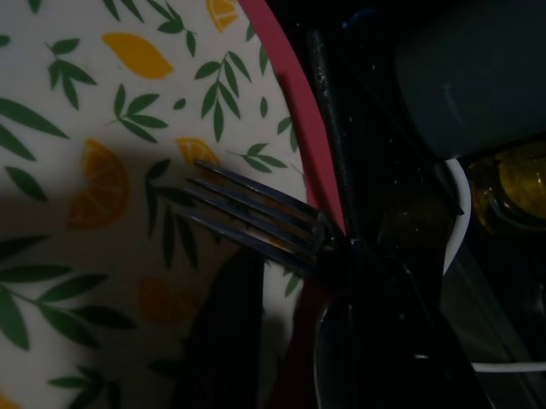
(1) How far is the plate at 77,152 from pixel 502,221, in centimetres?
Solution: around 41.2 cm
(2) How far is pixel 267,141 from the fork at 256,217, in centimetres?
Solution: around 3.1 cm
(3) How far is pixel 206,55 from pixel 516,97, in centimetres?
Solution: around 21.2 cm
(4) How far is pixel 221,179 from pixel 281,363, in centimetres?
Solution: around 5.8 cm
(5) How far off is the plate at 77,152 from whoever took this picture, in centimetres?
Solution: around 8.2 cm
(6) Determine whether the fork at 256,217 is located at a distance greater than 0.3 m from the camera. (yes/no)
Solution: no
